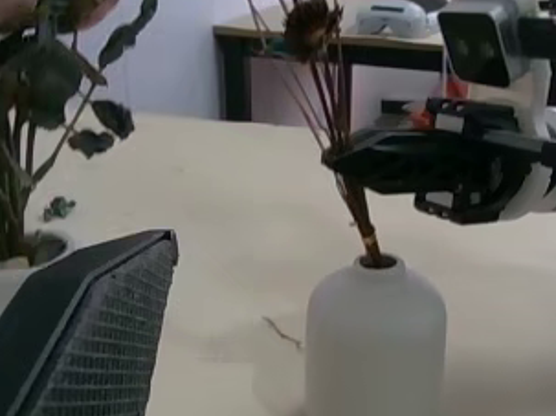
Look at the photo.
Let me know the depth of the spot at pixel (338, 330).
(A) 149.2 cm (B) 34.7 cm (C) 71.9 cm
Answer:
(B)
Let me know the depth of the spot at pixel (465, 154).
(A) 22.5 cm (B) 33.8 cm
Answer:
(B)
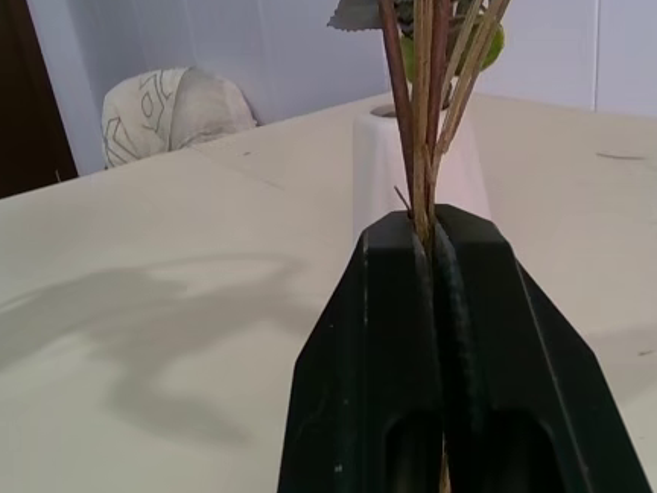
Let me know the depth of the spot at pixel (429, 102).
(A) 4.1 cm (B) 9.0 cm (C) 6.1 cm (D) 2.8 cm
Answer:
(B)
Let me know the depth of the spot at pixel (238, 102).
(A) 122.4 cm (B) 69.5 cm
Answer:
(A)
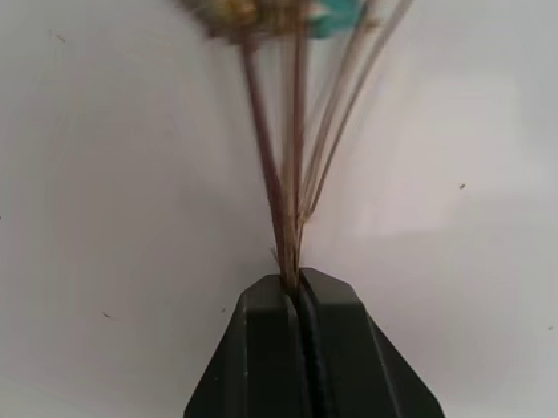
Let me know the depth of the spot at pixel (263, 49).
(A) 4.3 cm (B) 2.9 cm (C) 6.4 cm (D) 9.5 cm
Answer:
(D)
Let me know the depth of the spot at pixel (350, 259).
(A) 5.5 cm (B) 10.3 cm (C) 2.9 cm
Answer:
(B)
